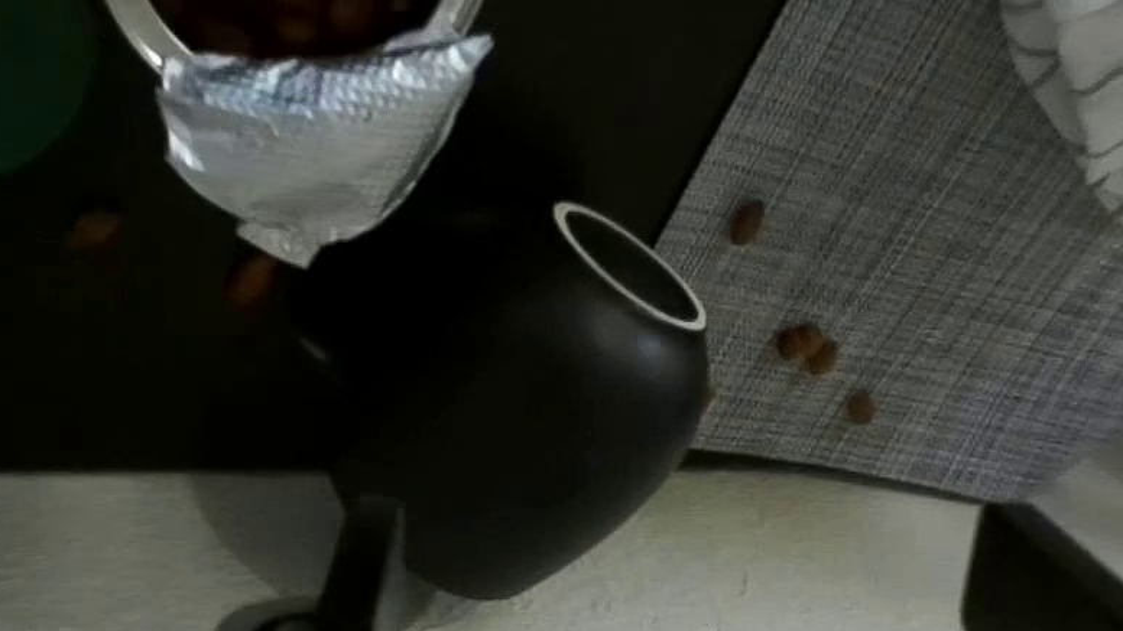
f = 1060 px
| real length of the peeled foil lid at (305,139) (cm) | 6.2 |
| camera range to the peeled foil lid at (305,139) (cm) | 23.3 |
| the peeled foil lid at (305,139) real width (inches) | 1.7 |
